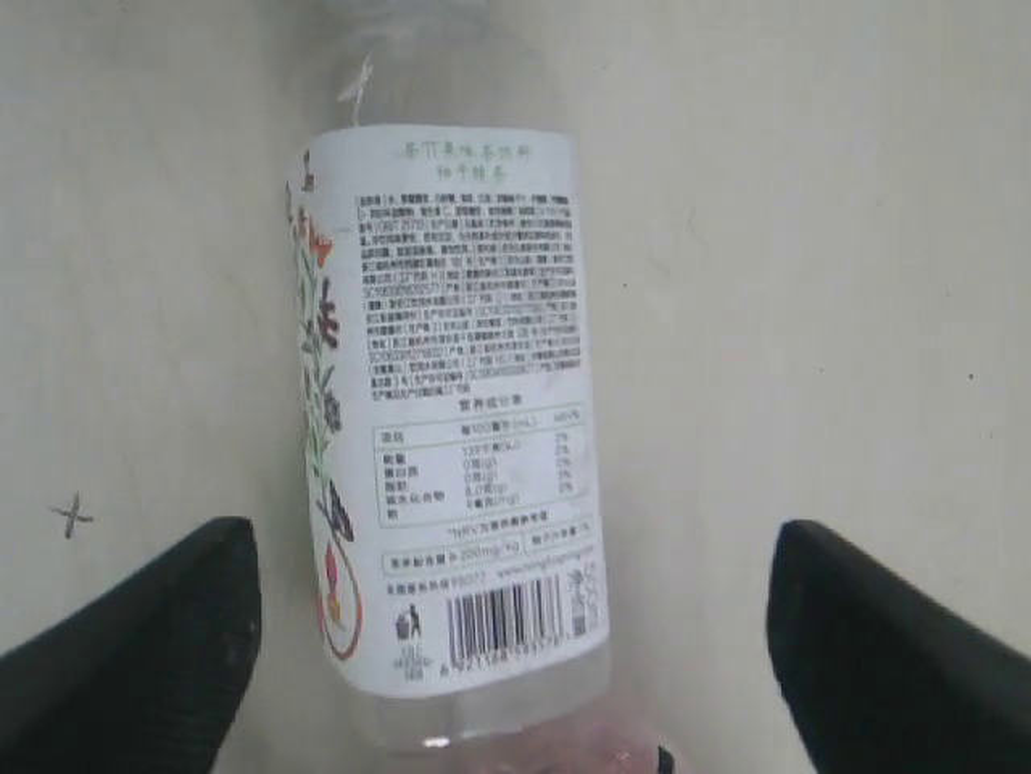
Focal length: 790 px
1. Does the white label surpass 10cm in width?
Nope.
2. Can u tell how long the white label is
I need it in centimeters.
10.8cm.
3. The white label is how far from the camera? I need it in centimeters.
15.3cm.
